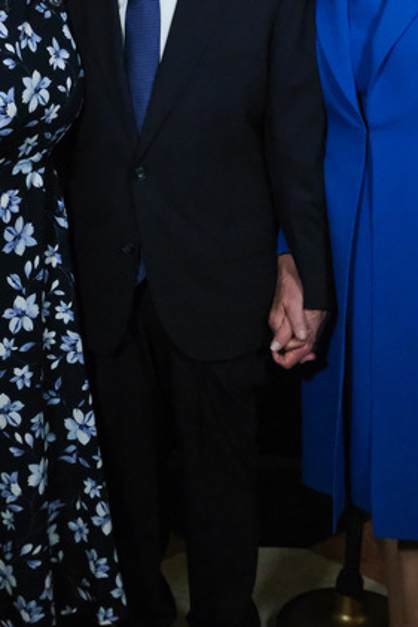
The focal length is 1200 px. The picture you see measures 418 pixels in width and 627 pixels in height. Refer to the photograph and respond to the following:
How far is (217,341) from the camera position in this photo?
2.05 meters

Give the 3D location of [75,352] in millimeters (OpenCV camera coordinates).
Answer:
(-231, 66, 2068)

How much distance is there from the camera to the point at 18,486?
2059 millimetres

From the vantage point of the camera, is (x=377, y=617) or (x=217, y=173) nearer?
(x=217, y=173)

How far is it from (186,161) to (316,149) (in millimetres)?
213

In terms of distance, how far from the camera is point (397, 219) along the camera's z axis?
1.92m

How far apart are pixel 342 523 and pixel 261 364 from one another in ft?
3.08

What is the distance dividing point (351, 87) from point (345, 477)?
0.71 m

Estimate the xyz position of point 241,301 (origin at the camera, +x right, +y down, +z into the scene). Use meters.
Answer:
(0.06, -0.02, 2.05)

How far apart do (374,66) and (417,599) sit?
0.91 metres

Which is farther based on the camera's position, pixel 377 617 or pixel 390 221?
pixel 377 617

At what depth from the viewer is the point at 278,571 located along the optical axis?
113 inches

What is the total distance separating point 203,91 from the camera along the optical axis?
1.92 metres

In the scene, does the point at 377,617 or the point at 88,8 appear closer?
the point at 88,8

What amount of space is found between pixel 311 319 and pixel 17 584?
697 millimetres

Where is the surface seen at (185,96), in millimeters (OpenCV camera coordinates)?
(-38, -353, 1924)

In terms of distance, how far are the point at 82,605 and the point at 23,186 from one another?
2.63 ft

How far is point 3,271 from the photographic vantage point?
1927mm

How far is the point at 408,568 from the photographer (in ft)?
6.92

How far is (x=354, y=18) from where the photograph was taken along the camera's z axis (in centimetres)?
193

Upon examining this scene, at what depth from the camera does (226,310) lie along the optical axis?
204 centimetres
